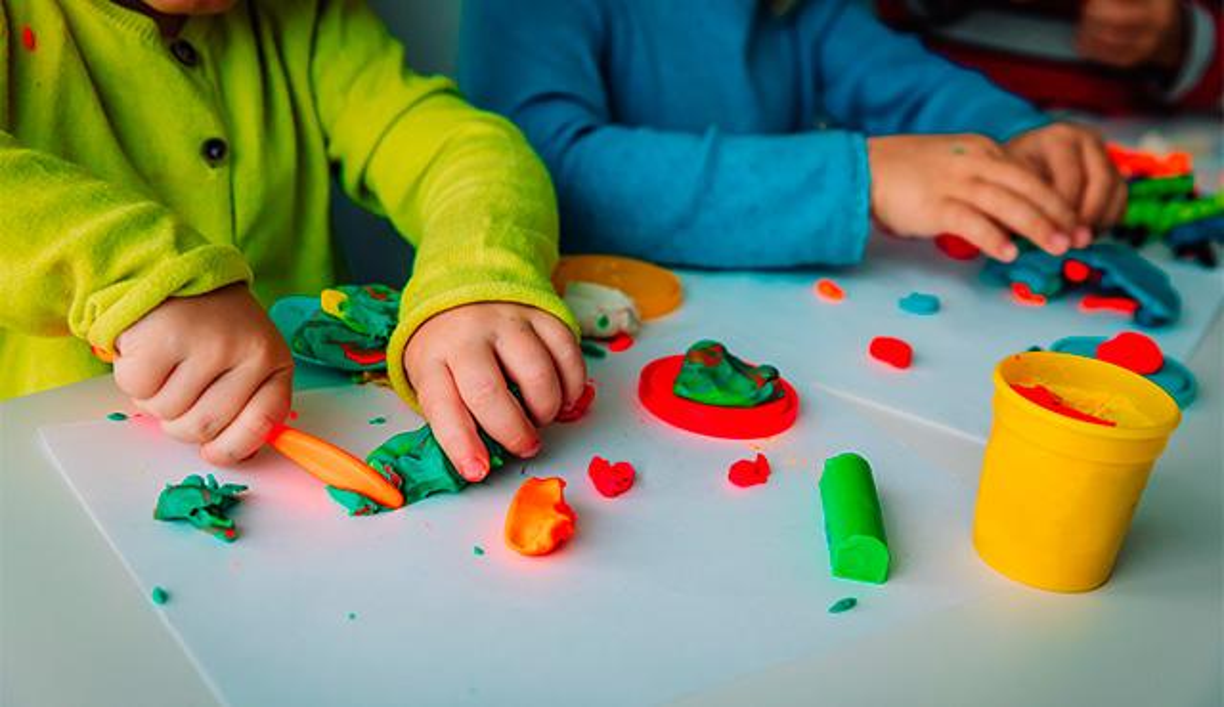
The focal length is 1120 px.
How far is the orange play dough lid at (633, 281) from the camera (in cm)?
71.9
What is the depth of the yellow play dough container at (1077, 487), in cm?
43.2
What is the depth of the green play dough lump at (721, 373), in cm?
55.1
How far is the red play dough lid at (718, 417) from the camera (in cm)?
54.0
